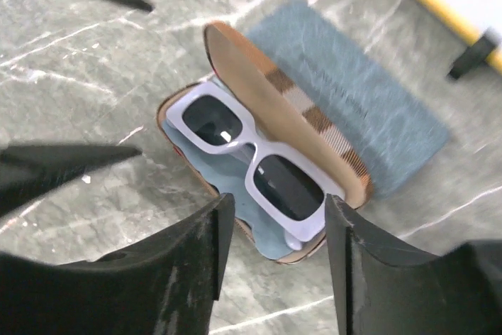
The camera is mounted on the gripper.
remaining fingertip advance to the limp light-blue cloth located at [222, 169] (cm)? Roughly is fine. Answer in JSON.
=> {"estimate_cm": 5}
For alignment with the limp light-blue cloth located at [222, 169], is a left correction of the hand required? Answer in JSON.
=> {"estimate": true}
